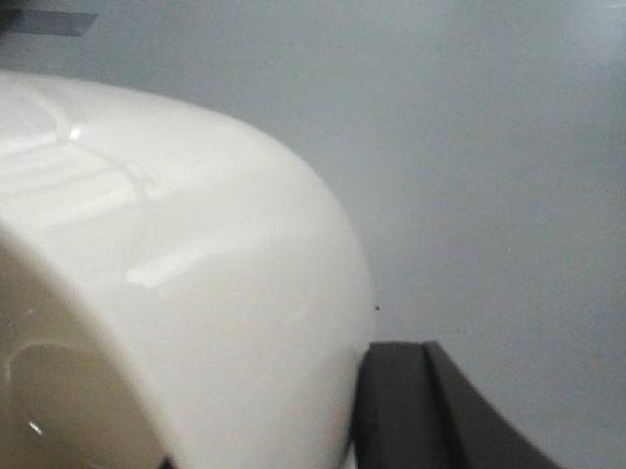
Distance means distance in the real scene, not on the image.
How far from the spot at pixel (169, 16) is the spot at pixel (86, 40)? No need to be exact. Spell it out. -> twenty-seven centimetres
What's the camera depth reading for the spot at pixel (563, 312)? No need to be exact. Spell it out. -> one hundred thirty-one centimetres
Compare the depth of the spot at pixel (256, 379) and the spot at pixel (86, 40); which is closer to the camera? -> the spot at pixel (256, 379)
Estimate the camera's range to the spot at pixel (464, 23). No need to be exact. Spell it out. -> one hundred ninety-eight centimetres
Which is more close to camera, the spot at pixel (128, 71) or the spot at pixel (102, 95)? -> the spot at pixel (102, 95)
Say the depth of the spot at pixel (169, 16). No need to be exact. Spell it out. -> two hundred sixteen centimetres
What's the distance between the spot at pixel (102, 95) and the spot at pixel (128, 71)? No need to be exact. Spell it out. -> one hundred ninety-seven centimetres
